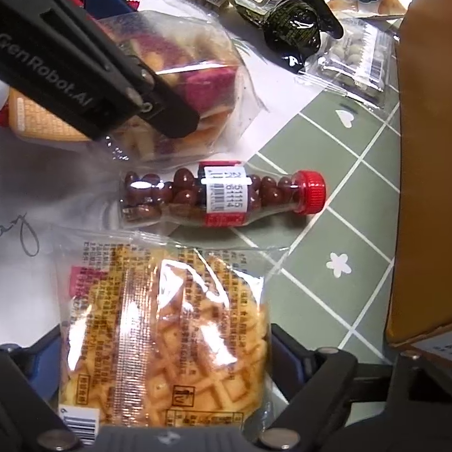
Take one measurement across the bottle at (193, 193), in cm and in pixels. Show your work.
True span ≈ 9.5 cm
Edges: (121, 194), (325, 193)
Apparent span = √((325 − 121)² + (194 − 193)²) = 204 px
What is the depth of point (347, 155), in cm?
20.6
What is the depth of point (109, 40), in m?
0.11
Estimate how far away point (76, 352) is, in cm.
11.8
